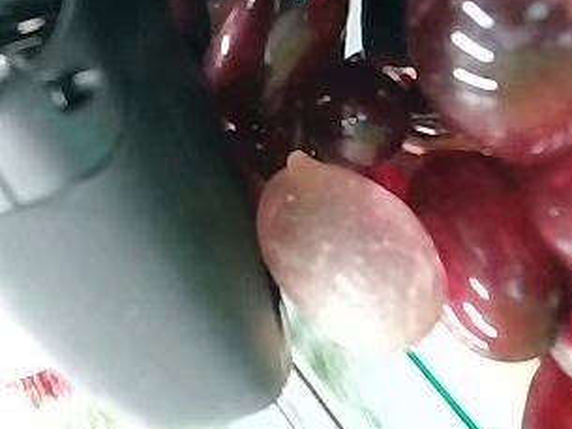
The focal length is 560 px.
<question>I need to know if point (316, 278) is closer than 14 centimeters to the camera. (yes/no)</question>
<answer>Yes</answer>
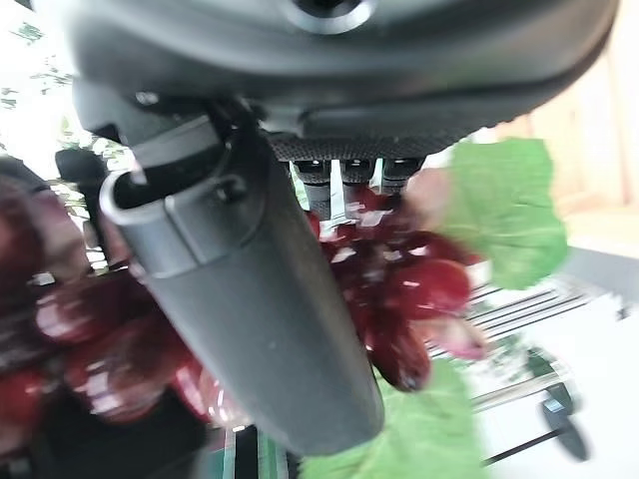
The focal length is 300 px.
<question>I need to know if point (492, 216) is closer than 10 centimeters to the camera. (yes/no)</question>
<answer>No</answer>
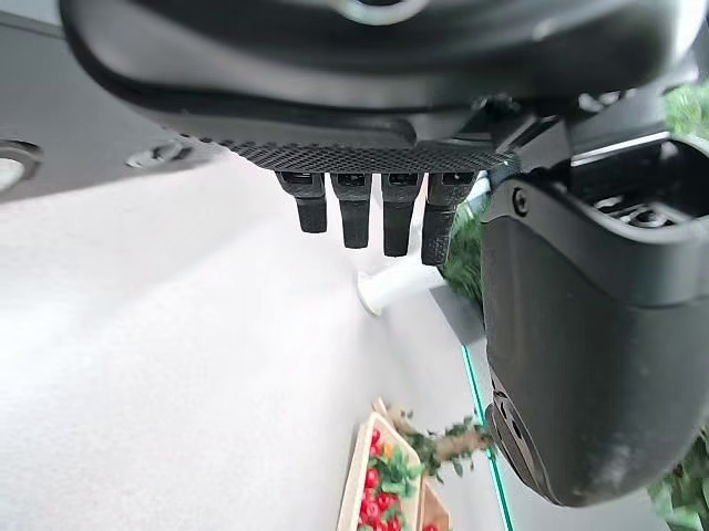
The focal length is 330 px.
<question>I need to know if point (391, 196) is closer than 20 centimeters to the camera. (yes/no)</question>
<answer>Yes</answer>
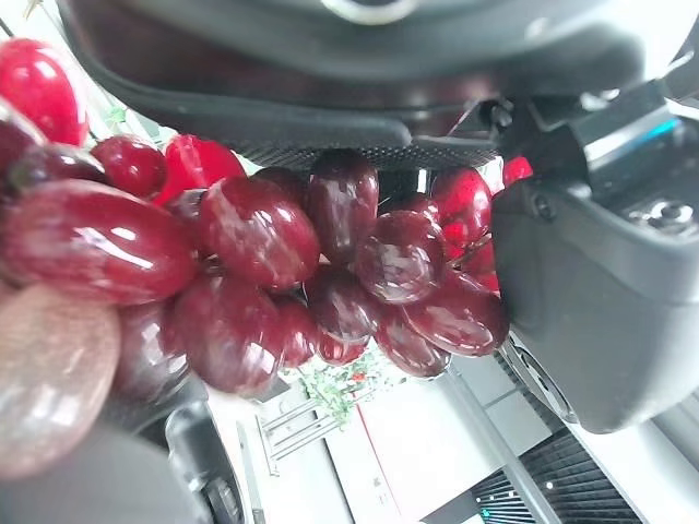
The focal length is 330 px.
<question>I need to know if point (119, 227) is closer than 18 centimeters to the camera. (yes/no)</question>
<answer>Yes</answer>
